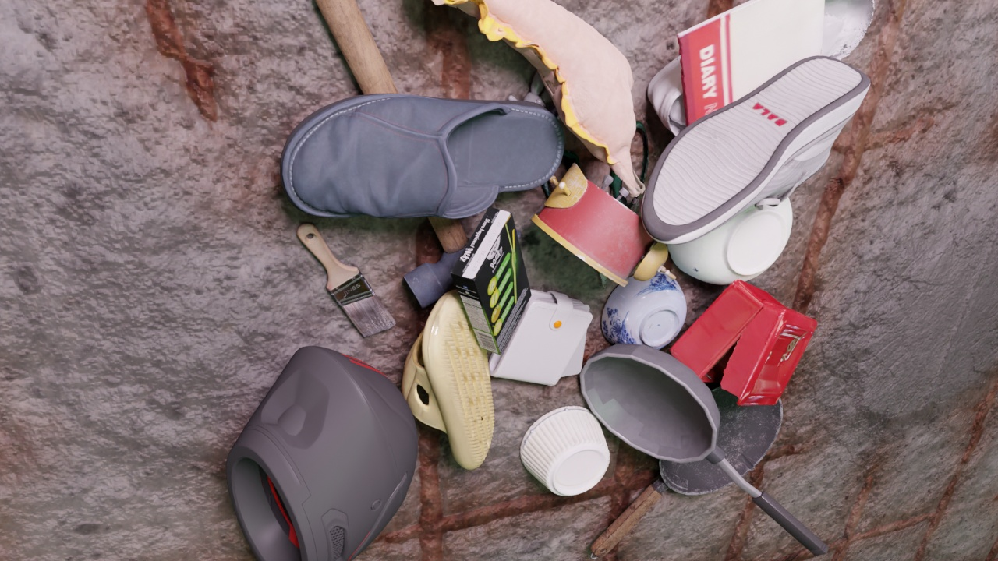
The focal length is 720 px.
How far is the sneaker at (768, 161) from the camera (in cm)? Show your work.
Edge pixels: (640, 216), (869, 82)
Physical span across the line of sight ≈ 26.0 cm
Apparent span = √((869 − 640)² + (216 − 82)²) = 265 px
Depth = focal length × physical span ÷ apparent span = 720 × 26.0 ÷ 265 = 70.6 cm
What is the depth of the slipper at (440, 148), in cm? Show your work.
Edge pixels: (282, 153), (562, 159)
Physical span across the line of sight ≈ 24.5 cm
Apparent span = √((562 − 282)² + (159 − 153)²) = 280 px
Depth = focal length × physical span ÷ apparent span = 720 × 24.5 ÷ 280 = 63.0 cm
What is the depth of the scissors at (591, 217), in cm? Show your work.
Edge pixels: (550, 184), (639, 263)
Physical span across the line of sight ≈ 13.3 cm
Apparent span = √((639 − 550)² + (263 − 184)²) = 119 px
Depth = focal length × physical span ÷ apparent span = 720 × 13.3 ÷ 119 = 80.5 cm
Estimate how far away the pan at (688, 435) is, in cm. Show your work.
Edge pixels: (580, 374), (826, 547)
Physical span across the line of sight ≈ 36.1 cm
Apparent span = √((826 − 580)² + (547 − 374)²) = 301 px
Depth = focal length × physical span ÷ apparent span = 720 × 36.1 ÷ 301 = 86.4 cm
